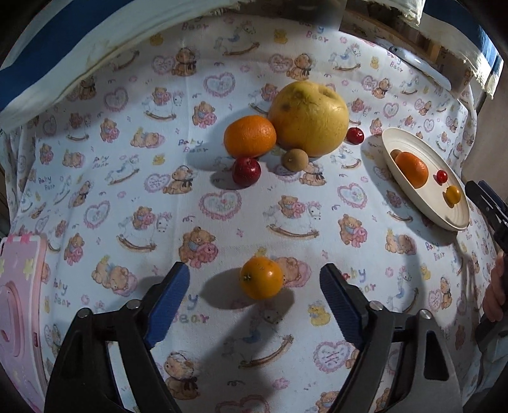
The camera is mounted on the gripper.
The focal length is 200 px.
<question>To head to the bear-print cloth at (222, 222), should the big yellow apple at (309, 119) move down or up in the image?</question>
<answer>Down</answer>
<question>Is the bear-print cloth at (222, 222) to the left or right of the big yellow apple at (309, 119) in the image?</question>
<answer>Left</answer>
<question>So the gripper opens to 0.6 in. Is the small red fruit at (246, 172) too wide for it?</question>
<answer>Yep</answer>
<question>what's the camera-frame offset from the mandarin at (249, 136) to the small red fruit at (246, 172) (left/right, up/down, forward/back)? In inches, please.</question>
<answer>Left: 0.1 in, down: 1.3 in, forward: 0.1 in</answer>
<question>Relative to the small orange tomato at (260, 278), is the mandarin at (249, 136) closer to or farther from the camera?</question>
<answer>Farther</answer>
